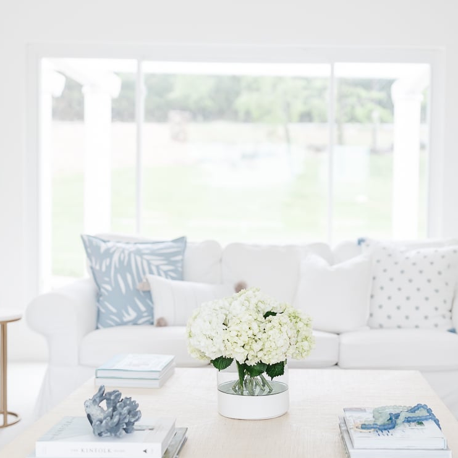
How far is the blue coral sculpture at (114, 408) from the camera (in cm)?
177.8
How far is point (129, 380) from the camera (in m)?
2.49
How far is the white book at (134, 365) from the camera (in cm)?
255.5
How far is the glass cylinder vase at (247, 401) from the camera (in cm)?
213.7
